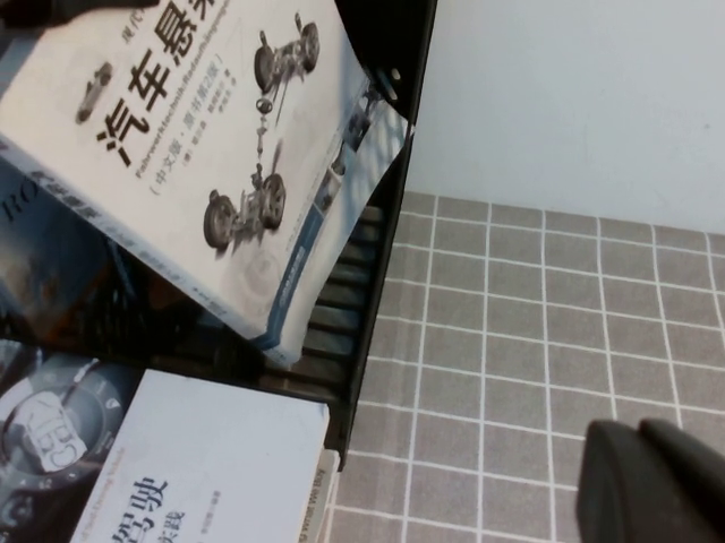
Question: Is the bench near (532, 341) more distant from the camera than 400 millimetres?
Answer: Yep

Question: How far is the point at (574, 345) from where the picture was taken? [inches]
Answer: I'd estimate 21.3 inches.

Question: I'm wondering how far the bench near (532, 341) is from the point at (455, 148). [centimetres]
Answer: Just about 17.5 centimetres.

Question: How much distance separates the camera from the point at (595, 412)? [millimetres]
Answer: I'd say 506 millimetres.

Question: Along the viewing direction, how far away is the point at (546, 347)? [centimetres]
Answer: Looks like 53.7 centimetres.

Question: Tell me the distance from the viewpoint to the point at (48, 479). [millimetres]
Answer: It's roughly 341 millimetres from the lens.

